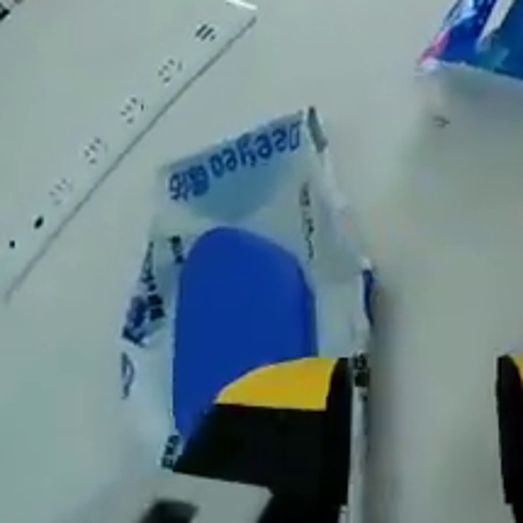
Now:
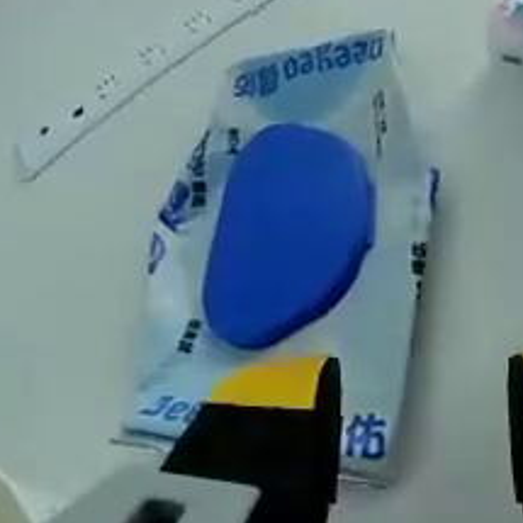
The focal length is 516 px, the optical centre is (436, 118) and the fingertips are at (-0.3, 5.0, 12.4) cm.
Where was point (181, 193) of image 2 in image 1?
[139, 308]
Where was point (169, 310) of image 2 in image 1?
[149, 429]
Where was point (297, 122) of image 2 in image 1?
[232, 225]
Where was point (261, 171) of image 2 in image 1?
[207, 279]
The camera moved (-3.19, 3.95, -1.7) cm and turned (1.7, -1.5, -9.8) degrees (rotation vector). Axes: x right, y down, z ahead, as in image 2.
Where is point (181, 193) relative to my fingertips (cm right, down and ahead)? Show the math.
Match in image 1: (139, 308)
Lens distortion: too large to triangulate
Depth by eye ≈ 23.5 cm
Right of the camera ≈ -12.9 cm
Down from the camera ≈ 3.8 cm
Offset = (right, down, depth) − fingertips = (-12.9, 3.8, 23.5) − (-0.3, 5.0, 12.4) = (-12.6, -1.2, 11.1) cm
Is that point where the fingertips would close? no
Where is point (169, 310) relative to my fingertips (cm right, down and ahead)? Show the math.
Match in image 1: (149, 429)
Lens distortion: too large to triangulate
Depth by eye ≈ 18.7 cm
Right of the camera ≈ -11.4 cm
Down from the camera ≈ 8.1 cm
Offset = (right, down, depth) − fingertips = (-11.4, 8.1, 18.7) − (-0.3, 5.0, 12.4) = (-11.1, 3.1, 6.3) cm
Is that point where the fingertips would close? no
